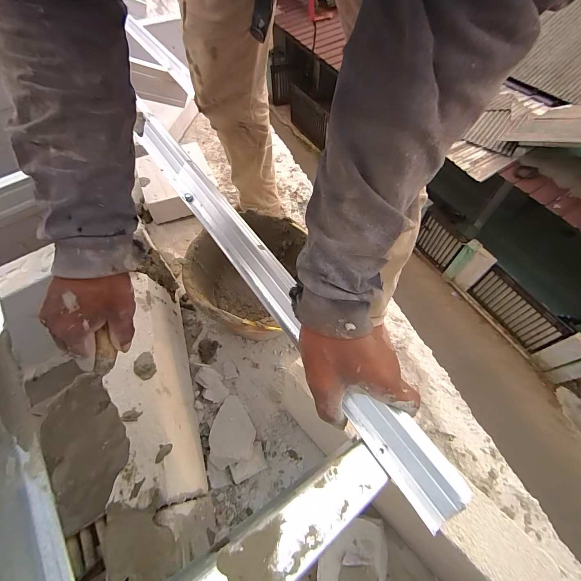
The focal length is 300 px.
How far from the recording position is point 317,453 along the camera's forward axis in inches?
23.09

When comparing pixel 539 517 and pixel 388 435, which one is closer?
pixel 388 435

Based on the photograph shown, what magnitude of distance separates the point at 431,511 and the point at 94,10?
0.451 m

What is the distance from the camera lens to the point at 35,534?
0.448 feet

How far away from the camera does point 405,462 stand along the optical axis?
23.7cm

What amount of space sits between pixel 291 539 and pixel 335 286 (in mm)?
160

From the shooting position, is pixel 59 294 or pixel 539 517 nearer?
pixel 59 294

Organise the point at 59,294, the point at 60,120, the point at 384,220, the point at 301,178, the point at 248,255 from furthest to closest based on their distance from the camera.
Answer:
1. the point at 301,178
2. the point at 248,255
3. the point at 59,294
4. the point at 60,120
5. the point at 384,220

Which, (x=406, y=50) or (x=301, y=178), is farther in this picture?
(x=301, y=178)

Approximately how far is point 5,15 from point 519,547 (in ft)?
2.235

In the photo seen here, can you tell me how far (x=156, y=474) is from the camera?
14.52 inches

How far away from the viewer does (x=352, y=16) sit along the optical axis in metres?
0.361

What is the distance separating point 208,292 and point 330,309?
492mm

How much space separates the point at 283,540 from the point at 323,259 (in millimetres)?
178

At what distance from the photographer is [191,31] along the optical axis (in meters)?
0.430

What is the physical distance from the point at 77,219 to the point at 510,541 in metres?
0.570

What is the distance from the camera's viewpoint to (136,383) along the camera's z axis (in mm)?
427

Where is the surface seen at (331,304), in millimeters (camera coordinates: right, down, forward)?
(32, 11, 234)

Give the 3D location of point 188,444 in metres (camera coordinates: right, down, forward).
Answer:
(-0.164, 0.248, 0.485)

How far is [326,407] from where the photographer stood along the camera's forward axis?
248 millimetres

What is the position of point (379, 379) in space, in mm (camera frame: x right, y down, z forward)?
(69, 70, 235)

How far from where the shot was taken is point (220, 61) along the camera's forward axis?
0.454 metres

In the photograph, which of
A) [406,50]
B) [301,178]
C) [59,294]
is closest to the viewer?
[406,50]
